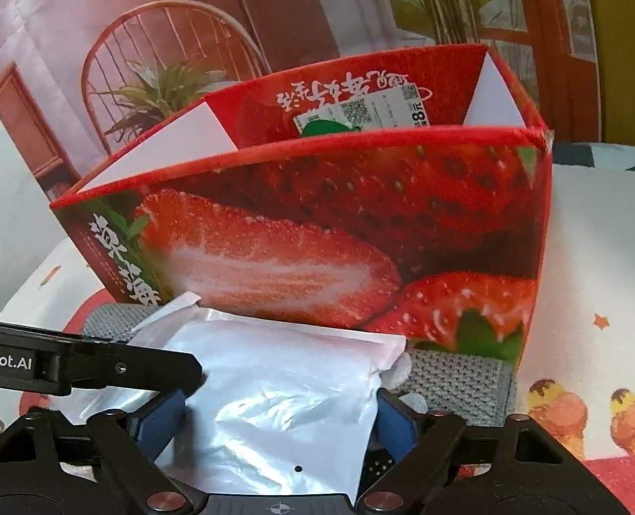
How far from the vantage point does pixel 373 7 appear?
1.393 ft

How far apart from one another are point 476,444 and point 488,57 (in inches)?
10.86

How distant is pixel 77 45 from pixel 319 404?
2.509 ft

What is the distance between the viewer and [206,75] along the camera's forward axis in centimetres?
54.4

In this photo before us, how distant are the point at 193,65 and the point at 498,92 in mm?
519

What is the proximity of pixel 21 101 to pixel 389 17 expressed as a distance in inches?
31.86

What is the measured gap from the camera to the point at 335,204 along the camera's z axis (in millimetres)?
140

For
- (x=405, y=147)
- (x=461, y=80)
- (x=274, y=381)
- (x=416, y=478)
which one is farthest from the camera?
(x=461, y=80)

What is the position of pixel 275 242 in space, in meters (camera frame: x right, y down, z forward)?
(-0.019, -0.007, 0.165)

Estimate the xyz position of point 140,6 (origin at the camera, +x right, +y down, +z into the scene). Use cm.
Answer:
(-27.5, -43.8, 46.2)

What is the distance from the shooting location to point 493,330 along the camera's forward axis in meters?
0.150

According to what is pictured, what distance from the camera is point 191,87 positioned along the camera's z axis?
561 mm

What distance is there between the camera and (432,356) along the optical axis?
16.2cm

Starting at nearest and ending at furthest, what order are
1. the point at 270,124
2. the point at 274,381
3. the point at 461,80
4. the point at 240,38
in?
the point at 274,381 → the point at 461,80 → the point at 270,124 → the point at 240,38

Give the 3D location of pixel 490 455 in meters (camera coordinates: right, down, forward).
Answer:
(0.043, 0.045, 0.072)

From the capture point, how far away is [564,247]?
0.748 feet

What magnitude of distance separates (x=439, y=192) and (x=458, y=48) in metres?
0.225

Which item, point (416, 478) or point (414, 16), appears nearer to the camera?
point (416, 478)

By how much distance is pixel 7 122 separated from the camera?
2.139ft

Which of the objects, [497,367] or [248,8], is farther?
[248,8]

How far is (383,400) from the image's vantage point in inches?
4.53

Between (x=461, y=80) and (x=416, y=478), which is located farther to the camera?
(x=461, y=80)

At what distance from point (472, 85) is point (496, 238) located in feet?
0.724
